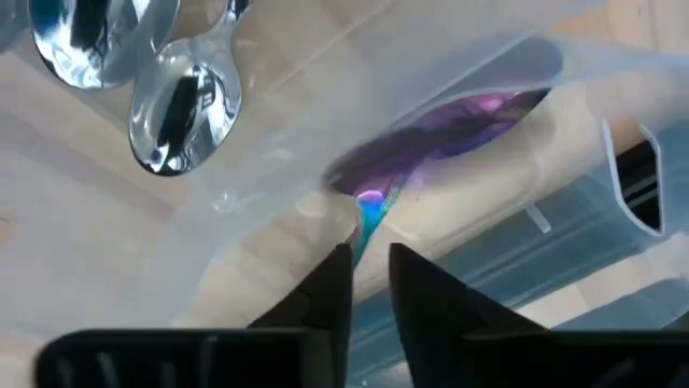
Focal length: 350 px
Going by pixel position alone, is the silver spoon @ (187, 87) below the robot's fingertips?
no
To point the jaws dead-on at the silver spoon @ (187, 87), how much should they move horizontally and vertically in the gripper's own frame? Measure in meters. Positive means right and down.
-0.062, -0.048
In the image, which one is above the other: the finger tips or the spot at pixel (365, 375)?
the finger tips
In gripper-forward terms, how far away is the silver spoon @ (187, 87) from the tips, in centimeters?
2.6
